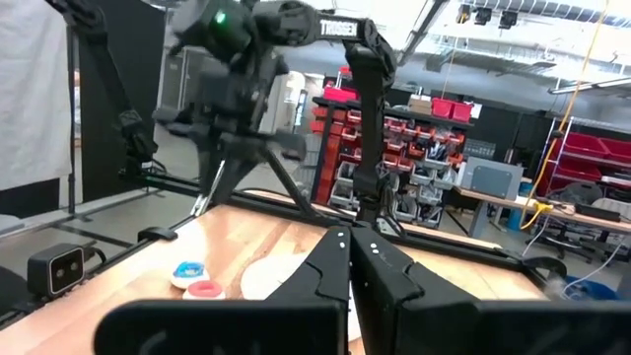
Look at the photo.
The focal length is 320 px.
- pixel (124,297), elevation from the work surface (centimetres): 0.0
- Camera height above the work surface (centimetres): 25.7
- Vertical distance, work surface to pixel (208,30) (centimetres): 31.9
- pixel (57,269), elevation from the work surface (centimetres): 3.6
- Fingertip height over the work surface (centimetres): 21.9
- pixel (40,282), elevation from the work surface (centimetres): 2.4
